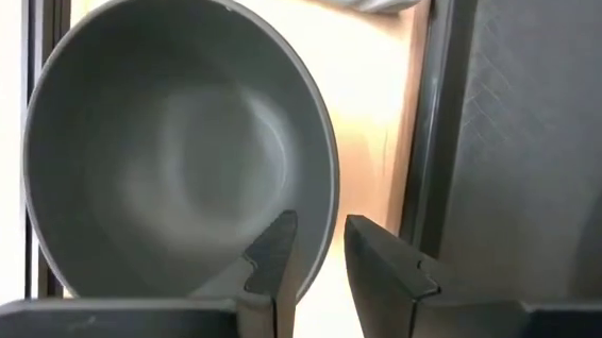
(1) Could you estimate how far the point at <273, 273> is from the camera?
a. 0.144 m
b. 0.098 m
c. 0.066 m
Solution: c
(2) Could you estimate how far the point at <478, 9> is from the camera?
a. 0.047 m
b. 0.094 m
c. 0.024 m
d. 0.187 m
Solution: d
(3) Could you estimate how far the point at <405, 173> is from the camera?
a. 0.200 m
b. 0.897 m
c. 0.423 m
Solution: a
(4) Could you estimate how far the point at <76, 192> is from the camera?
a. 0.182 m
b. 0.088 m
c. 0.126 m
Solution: a
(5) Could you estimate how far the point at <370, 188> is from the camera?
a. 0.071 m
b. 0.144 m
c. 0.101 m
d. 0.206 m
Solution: d
